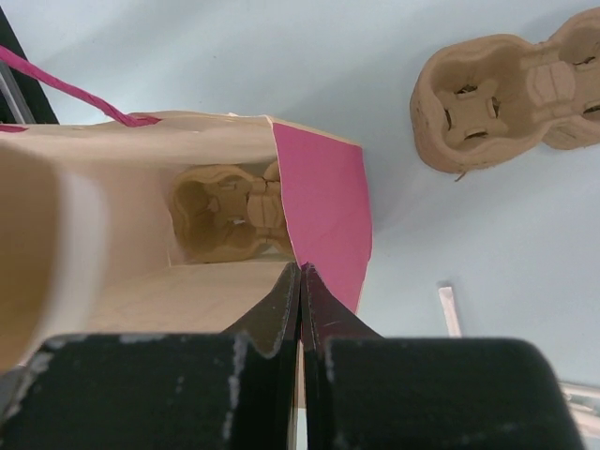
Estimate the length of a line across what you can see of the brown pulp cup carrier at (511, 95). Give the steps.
Physical size ~ 10.3 cm
Endpoints: (498, 34), (524, 150)
Apparent size = sqrt((524 - 498)**2 + (150 - 34)**2) = 119 px
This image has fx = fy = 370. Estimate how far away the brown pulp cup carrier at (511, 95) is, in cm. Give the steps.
Depth = focal length * physical size / apparent size = 370 * 10.3 / 119 = 32.0 cm
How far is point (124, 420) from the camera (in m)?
0.030
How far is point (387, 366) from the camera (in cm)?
3.3
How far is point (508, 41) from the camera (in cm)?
31.0
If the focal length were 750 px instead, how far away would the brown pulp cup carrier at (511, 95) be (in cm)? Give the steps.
Depth = focal length * physical size / apparent size = 750 * 10.3 / 119 = 64.9 cm
